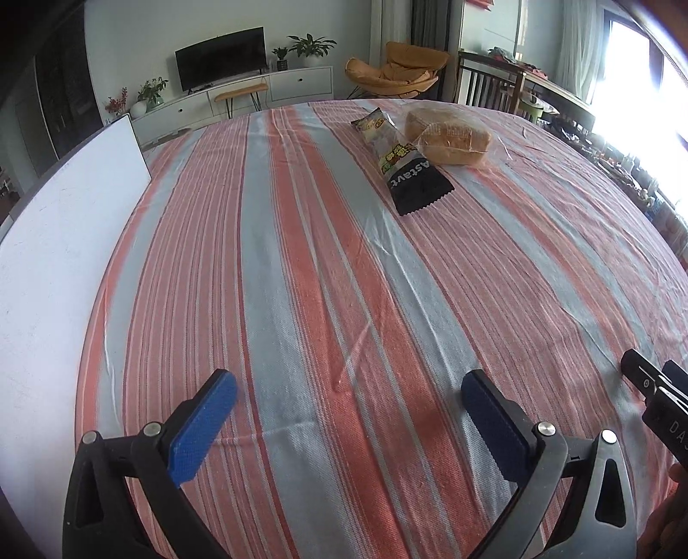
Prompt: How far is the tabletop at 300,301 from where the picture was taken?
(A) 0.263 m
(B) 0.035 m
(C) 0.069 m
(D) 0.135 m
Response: D

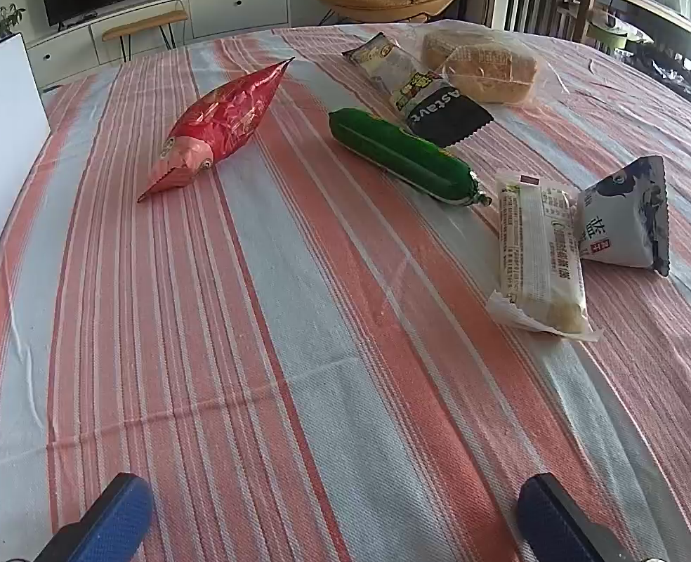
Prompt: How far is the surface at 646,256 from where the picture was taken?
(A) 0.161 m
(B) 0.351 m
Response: A

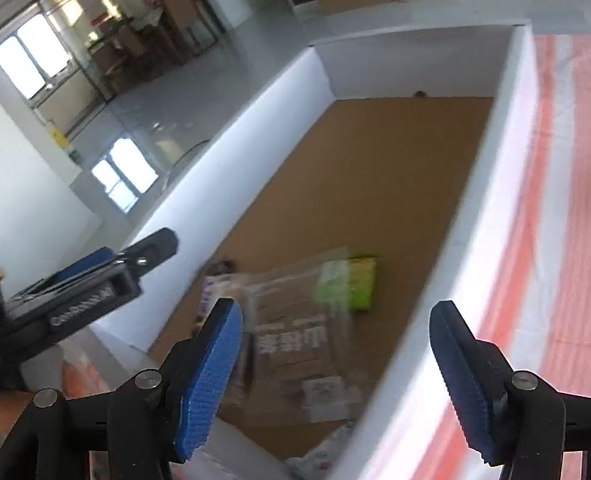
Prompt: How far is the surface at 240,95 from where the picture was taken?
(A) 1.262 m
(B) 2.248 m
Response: B

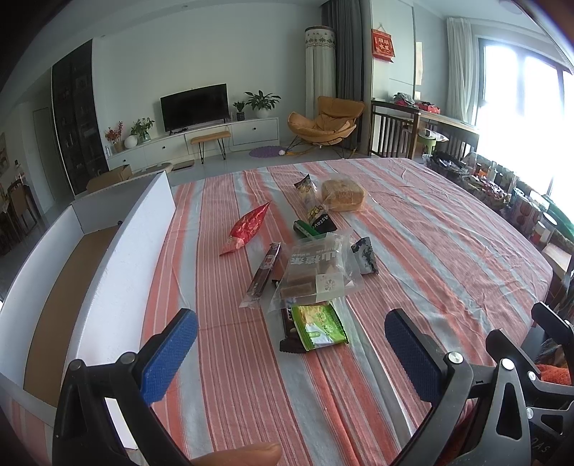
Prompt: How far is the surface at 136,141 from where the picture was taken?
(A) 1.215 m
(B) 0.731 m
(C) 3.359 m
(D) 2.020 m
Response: D

